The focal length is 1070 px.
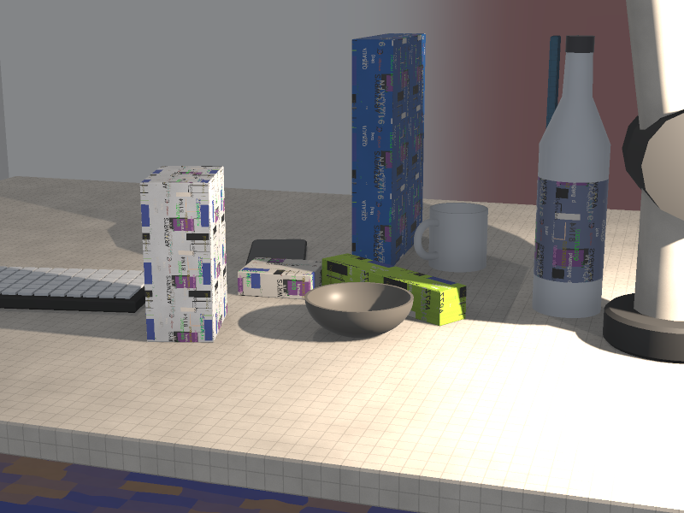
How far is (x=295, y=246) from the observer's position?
1.464 meters

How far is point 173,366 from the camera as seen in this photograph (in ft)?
3.352

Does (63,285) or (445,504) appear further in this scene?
(63,285)

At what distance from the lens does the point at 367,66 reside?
1.321 metres

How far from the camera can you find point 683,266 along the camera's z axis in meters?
1.031

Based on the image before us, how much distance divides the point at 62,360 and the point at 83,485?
1.645 metres

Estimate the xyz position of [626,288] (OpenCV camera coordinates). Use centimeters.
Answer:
(34.2, 3.9, 128.8)

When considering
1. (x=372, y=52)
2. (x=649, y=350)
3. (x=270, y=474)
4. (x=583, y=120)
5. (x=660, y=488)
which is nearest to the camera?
(x=660, y=488)

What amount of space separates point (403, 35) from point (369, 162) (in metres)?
0.199

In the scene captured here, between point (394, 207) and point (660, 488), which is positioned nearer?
point (660, 488)

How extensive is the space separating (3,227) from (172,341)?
0.641m

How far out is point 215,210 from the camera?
1.099 meters

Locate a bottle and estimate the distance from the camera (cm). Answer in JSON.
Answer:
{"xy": [572, 196], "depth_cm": 114.0}

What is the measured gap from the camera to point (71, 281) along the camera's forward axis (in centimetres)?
125.5

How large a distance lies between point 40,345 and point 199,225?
0.204 meters

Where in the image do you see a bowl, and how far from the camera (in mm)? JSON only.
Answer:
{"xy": [359, 301], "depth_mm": 1171}

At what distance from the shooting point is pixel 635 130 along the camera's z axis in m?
1.059

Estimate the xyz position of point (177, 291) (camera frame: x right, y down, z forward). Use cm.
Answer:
(-16.6, 3.5, 107.8)

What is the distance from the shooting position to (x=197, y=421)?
892 millimetres
